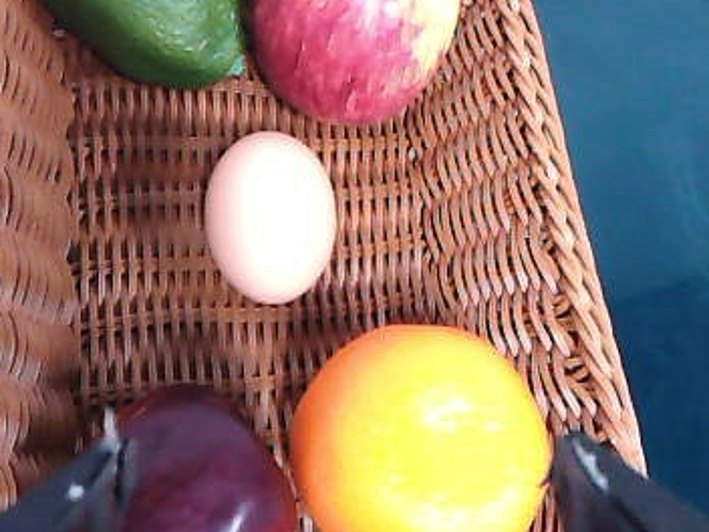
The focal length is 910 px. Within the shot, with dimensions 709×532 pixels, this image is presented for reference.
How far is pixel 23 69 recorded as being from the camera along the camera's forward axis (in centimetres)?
29.4

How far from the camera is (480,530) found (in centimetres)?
25.7

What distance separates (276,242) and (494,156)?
0.091 metres

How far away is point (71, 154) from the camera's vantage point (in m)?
0.317

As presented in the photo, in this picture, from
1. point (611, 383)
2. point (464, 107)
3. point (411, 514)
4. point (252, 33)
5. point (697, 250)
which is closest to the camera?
point (411, 514)

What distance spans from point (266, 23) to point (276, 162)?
49mm

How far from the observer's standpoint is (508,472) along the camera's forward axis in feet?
0.856

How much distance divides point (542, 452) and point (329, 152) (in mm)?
141

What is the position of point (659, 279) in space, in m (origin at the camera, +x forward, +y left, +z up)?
(0.382, -0.127, -0.005)

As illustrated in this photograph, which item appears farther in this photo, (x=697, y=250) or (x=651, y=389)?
(x=697, y=250)

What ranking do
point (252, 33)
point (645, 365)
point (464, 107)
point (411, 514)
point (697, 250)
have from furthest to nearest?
point (697, 250)
point (645, 365)
point (464, 107)
point (252, 33)
point (411, 514)

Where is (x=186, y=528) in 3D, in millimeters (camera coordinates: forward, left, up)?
(234, 43, -67)

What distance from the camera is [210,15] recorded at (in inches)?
11.91

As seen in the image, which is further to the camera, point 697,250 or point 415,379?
point 697,250

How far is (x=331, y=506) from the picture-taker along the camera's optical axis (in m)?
0.262

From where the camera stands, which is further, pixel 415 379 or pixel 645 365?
pixel 645 365

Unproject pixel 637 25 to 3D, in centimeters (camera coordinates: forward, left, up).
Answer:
(42.3, -13.1, 11.2)

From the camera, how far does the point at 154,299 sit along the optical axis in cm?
31.2

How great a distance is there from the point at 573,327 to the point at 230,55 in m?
0.148

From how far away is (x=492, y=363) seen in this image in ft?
0.906

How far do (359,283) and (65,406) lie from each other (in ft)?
0.366

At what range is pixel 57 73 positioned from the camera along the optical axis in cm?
32.2

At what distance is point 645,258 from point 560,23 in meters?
0.114
